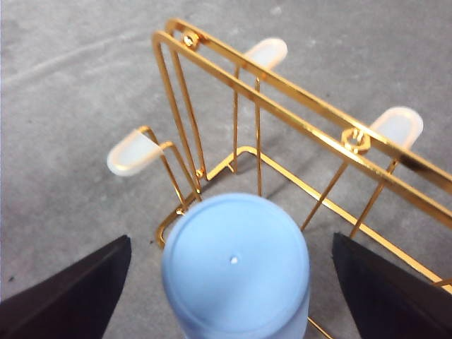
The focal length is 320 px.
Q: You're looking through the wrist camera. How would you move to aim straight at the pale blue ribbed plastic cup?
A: 0.001 m right, then 0.003 m down
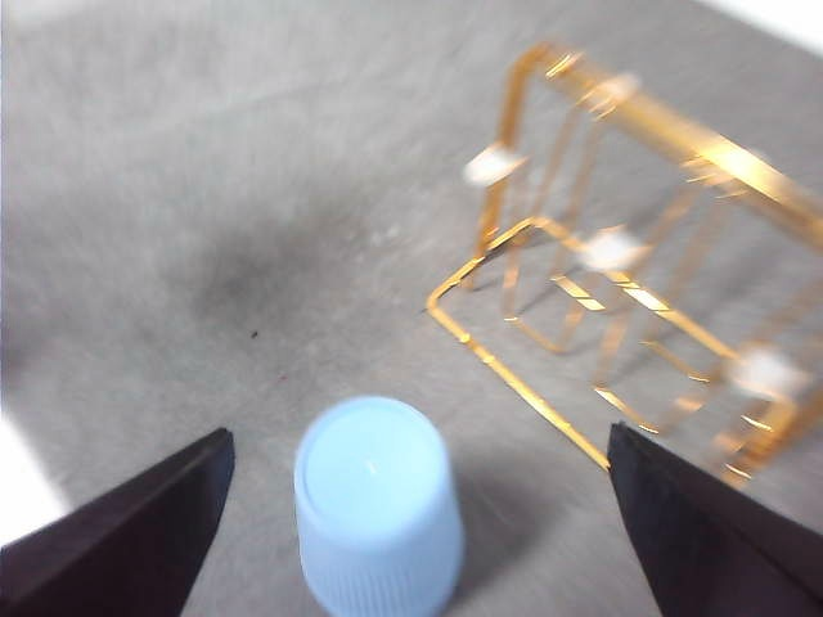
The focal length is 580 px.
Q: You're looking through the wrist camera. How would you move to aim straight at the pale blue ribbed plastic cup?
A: 0.017 m left, then 0.068 m down
